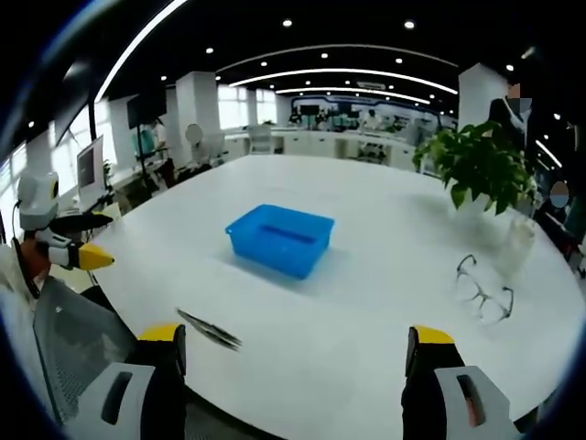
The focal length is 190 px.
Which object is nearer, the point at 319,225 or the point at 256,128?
the point at 319,225

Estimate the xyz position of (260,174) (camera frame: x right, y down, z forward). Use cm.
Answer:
(-14.7, -25.7, 79.3)

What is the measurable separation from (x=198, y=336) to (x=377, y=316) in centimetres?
24.6

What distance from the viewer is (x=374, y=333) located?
215mm

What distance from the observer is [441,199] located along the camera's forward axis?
1.942ft

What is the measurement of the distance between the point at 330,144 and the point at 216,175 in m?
2.101

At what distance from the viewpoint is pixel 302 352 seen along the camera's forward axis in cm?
20.1

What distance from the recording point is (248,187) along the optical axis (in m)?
0.659

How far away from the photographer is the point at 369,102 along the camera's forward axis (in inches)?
173.72

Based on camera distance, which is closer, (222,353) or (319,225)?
(222,353)

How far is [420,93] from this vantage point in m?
3.334

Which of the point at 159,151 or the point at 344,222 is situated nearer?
the point at 344,222

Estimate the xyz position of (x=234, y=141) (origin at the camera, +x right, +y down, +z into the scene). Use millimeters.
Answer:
(-1064, -1649, 3036)

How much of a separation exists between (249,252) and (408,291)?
279 mm

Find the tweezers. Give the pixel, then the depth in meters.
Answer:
(208, 328), 0.222 meters

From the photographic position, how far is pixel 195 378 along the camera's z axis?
16.0 centimetres

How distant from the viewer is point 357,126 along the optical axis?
15.242ft

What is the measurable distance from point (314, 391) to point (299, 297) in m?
0.139

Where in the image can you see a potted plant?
[476, 164]
